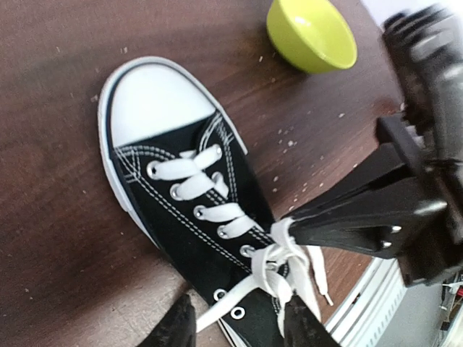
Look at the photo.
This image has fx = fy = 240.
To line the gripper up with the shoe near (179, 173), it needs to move 3 cm left.
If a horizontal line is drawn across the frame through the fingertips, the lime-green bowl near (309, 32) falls above it.
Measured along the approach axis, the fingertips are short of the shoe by 5 cm.
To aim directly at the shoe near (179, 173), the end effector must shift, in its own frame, up.
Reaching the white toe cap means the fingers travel 5 cm left, 7 cm up and 7 cm forward.
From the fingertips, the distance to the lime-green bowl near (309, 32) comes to 29 cm.
